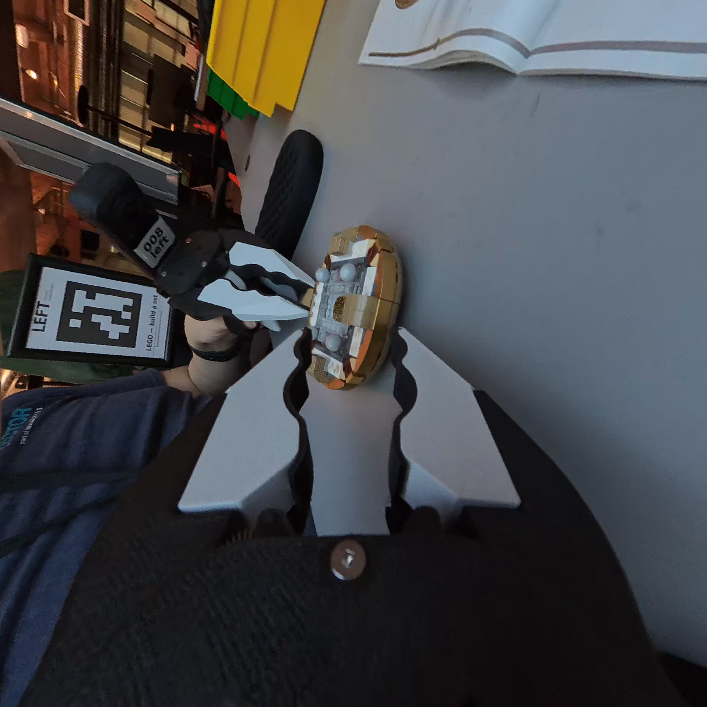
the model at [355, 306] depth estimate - 159 mm
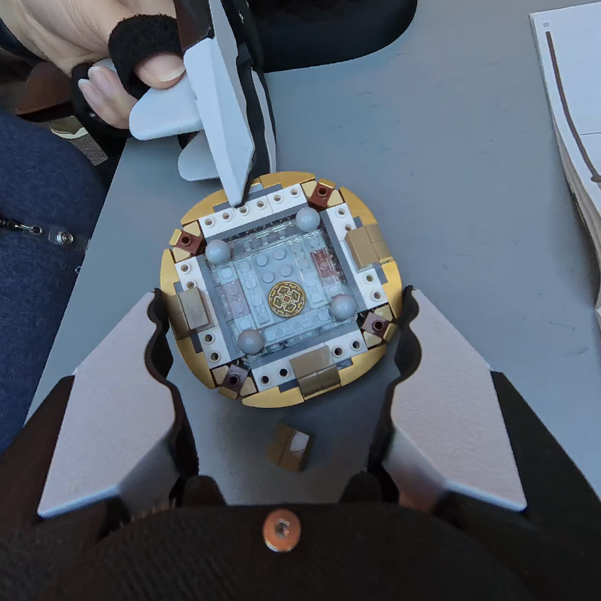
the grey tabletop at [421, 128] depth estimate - 190 mm
